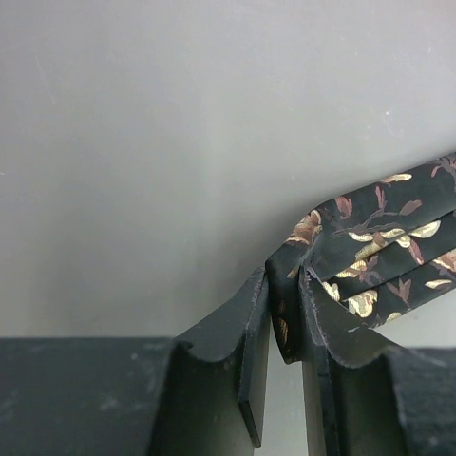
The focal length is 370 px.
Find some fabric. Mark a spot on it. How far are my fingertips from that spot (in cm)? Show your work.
Where the fingertips would meet: pixel (283, 276), depth ≈ 14.9 cm
Fabric: pixel (395, 242), depth ≈ 18.3 cm
Forward = object depth - fingertip depth = 18.3 - 14.9 = 3.4 cm
Right of the fingertips ≈ 5.6 cm
Down from the fingertips ≈ -1.2 cm
Total distance = sqrt(forward^2 + right^2 + down^2) = sqrt(3.4^2 + 5.6^2 + (-1.2)^2) = 6.7 cm
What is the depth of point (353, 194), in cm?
18.1
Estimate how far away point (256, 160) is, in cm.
17.3
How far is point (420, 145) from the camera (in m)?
0.213
